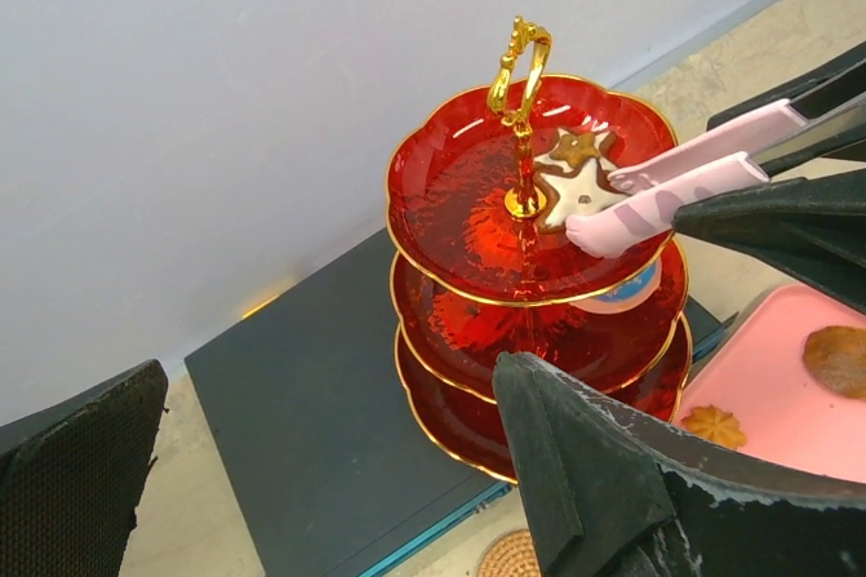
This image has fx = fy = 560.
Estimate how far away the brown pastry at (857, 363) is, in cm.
45.0
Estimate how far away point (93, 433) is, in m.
0.106
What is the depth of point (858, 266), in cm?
17.8
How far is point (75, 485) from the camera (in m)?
0.099
